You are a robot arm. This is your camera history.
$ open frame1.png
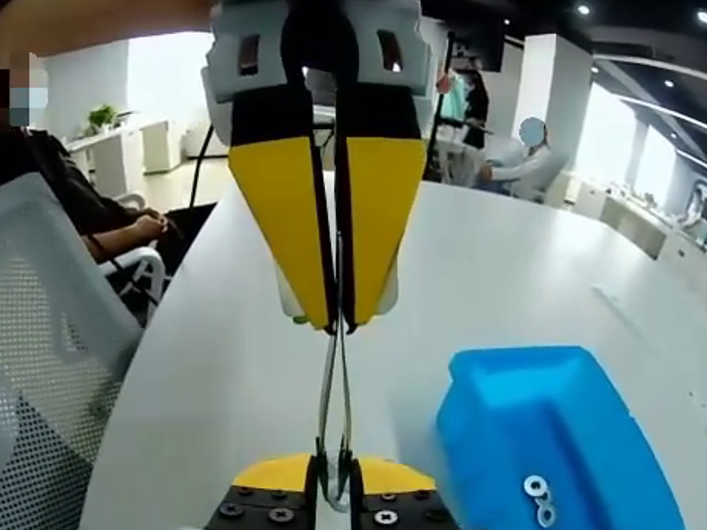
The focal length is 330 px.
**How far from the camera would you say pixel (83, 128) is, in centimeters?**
239.5 centimetres

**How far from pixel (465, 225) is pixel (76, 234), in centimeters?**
53.2 centimetres

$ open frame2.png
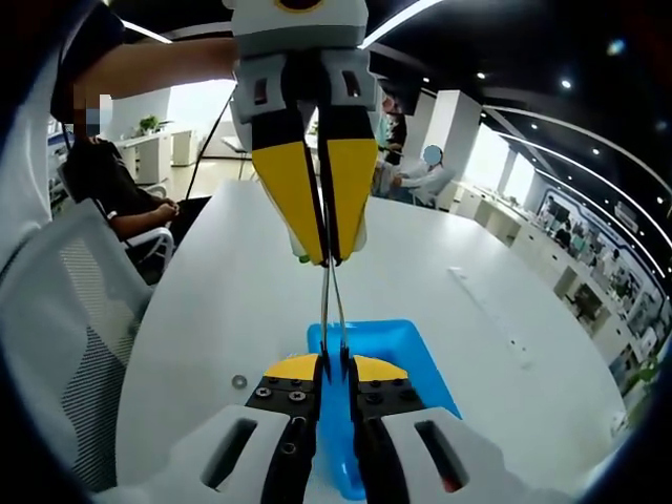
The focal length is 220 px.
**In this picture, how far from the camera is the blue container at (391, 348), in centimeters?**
25.0 centimetres

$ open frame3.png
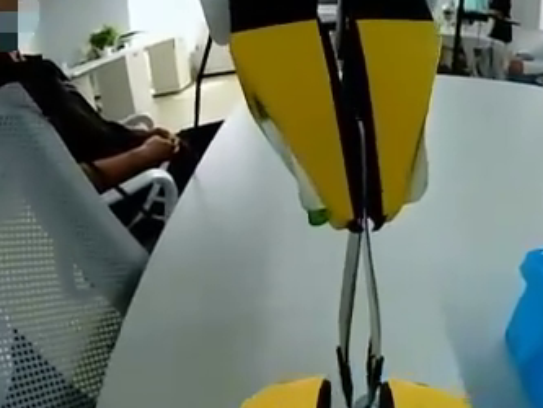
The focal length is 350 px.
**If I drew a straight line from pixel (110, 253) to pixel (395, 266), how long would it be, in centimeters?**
18.8 centimetres

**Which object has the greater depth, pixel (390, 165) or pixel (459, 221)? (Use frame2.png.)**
pixel (390, 165)

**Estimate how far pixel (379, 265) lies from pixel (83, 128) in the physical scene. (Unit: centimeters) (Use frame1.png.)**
400.4 centimetres

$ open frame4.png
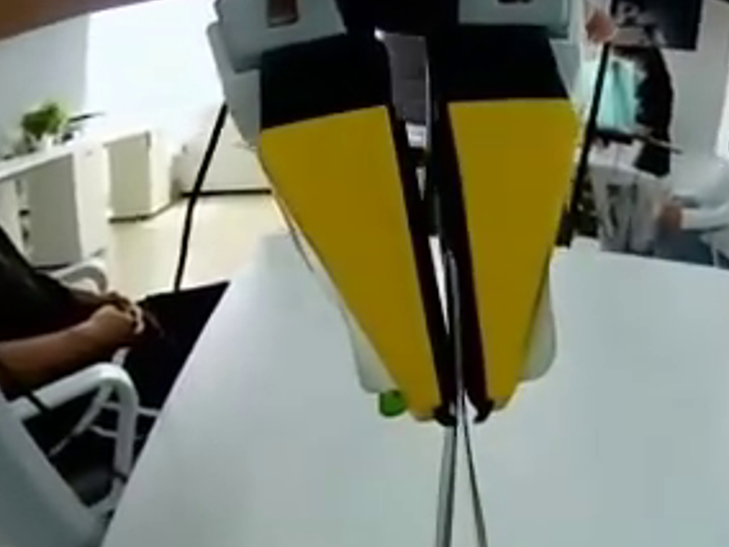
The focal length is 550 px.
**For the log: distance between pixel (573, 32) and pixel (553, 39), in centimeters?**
0.6 centimetres

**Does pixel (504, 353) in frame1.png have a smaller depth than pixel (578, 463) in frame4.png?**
yep

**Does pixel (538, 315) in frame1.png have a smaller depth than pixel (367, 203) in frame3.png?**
nope

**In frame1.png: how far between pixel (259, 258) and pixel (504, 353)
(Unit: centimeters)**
26.4 centimetres

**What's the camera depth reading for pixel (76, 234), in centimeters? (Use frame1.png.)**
17.6 centimetres

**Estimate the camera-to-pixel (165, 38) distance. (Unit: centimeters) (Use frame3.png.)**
362.1 centimetres

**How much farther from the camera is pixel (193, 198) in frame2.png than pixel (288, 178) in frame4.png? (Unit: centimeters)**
80.0 centimetres

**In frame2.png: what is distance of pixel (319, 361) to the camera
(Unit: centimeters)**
9.6 centimetres

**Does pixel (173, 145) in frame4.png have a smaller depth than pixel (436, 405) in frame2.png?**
nope

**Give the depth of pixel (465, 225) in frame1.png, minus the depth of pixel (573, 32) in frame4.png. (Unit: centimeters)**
43.7 centimetres

